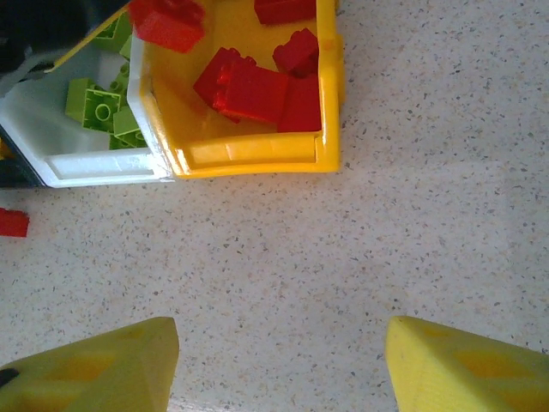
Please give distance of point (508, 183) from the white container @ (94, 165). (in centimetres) 29.6 cm.
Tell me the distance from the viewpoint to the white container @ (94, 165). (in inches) 10.2 in.
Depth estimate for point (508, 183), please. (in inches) 8.6 in.
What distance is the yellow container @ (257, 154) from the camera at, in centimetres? 22.6 cm.
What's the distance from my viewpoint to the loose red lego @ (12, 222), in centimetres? 30.3 cm.
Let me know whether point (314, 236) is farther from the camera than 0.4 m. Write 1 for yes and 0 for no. 0
